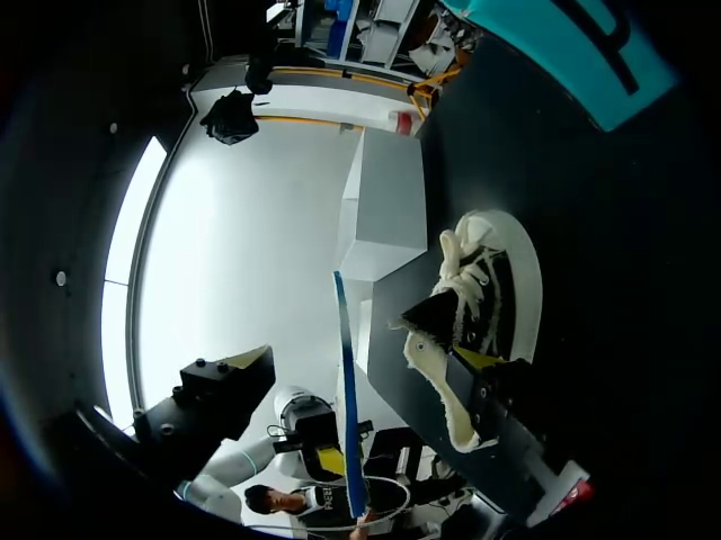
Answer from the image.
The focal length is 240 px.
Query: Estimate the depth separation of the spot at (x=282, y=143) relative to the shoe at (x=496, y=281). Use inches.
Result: Approximately 63.3 inches
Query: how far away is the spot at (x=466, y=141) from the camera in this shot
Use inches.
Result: Approximately 12.5 inches
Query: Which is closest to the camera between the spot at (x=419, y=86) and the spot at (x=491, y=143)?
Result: The spot at (x=491, y=143)
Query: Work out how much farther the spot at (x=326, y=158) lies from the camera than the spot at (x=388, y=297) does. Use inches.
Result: Approximately 46.9 inches
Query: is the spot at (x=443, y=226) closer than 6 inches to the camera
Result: No
